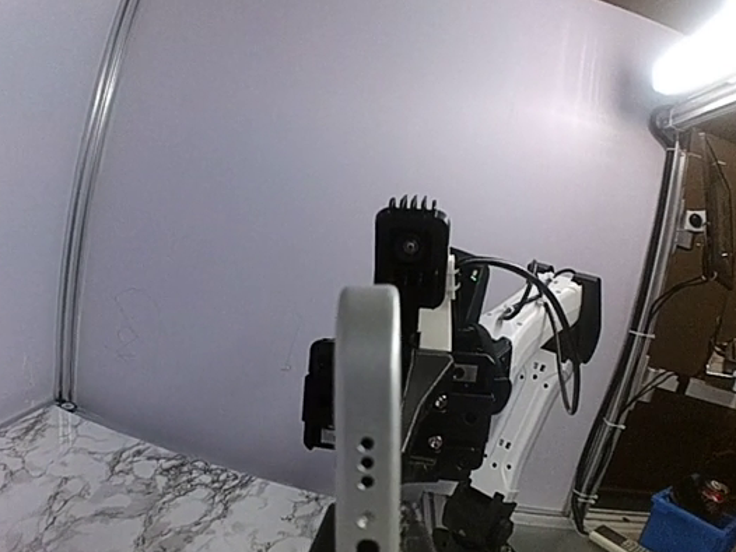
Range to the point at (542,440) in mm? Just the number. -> 747
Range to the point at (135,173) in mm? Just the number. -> 776
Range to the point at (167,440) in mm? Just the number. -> 809
